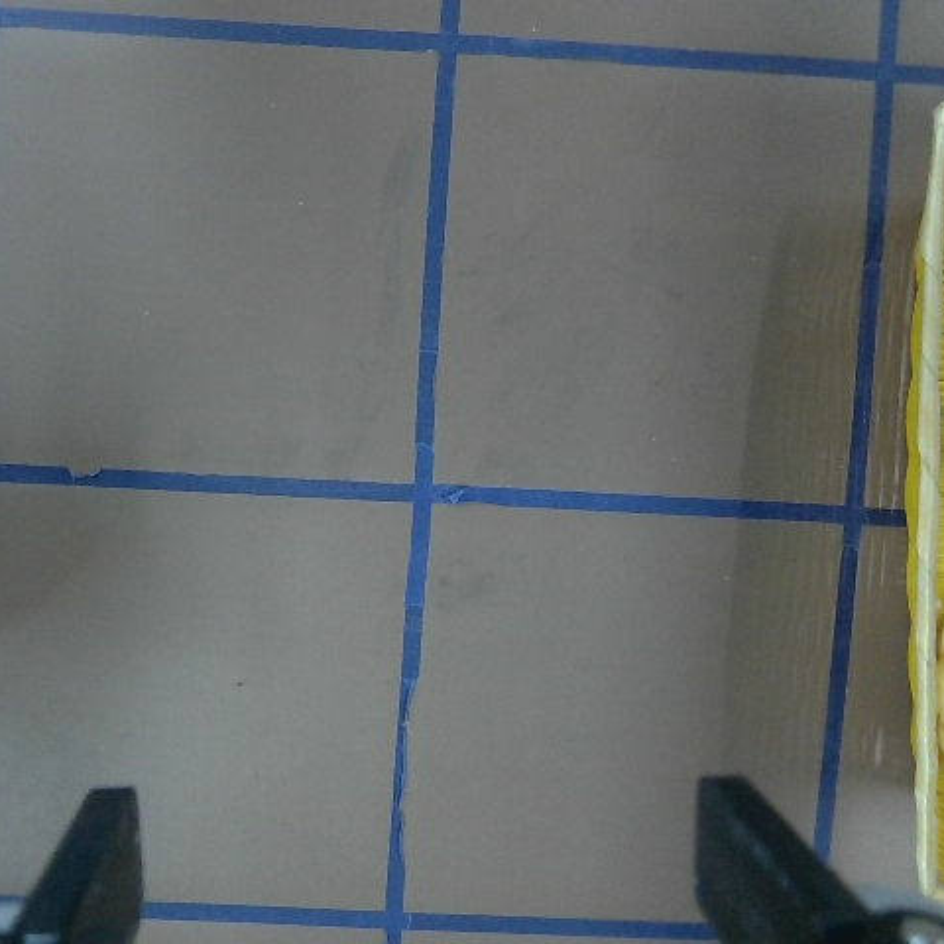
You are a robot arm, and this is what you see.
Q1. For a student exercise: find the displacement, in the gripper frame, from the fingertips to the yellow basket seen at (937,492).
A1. Right by 26.3 centimeters / up by 2.1 centimeters / forward by 27.1 centimeters

